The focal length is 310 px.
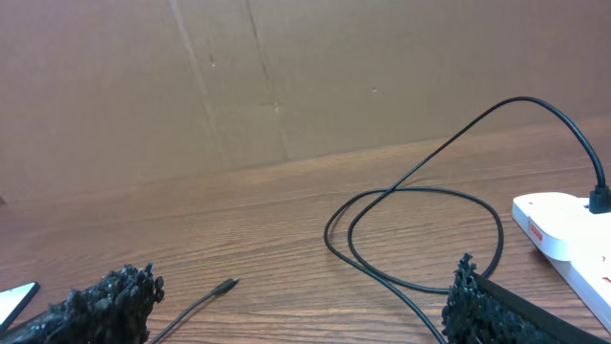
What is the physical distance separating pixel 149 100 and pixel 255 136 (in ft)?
0.78

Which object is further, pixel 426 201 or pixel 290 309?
pixel 426 201

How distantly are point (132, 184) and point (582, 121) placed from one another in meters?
0.94

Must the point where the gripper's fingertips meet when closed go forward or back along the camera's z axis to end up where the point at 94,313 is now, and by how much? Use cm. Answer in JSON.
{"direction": "back", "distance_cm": 2.5}

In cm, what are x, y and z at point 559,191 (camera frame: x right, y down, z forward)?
(32.0, 2.6, 38.1)

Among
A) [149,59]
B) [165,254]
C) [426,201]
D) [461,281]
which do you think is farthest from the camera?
[149,59]

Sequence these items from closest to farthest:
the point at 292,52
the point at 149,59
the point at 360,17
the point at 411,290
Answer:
the point at 411,290 → the point at 360,17 → the point at 292,52 → the point at 149,59

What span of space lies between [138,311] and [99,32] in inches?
27.68

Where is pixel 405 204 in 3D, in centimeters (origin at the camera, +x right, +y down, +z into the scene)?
(14.4, 4.6, 43.3)

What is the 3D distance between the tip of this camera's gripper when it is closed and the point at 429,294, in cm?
24.9

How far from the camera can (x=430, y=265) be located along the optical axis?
32.6cm

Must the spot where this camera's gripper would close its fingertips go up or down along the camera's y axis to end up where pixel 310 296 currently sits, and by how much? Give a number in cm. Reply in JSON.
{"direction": "down", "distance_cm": 9.8}

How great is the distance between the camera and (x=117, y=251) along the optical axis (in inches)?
19.43

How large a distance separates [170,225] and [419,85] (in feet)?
1.67

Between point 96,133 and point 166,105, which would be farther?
point 96,133

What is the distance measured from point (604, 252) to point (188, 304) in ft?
1.33

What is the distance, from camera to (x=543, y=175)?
0.42 m

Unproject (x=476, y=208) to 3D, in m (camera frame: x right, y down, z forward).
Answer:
(0.219, 0.048, 0.388)

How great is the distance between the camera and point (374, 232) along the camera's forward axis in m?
0.39

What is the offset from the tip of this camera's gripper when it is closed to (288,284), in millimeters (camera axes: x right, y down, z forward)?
(-15, 93, 253)

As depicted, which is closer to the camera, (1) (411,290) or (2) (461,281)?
(2) (461,281)

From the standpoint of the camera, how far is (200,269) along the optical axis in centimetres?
40.6

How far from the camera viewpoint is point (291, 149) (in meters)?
0.65

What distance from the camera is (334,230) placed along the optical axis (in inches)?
16.39

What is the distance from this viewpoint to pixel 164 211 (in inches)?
23.09

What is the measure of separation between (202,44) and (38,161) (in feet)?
1.81

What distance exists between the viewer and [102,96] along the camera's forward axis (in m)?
0.67
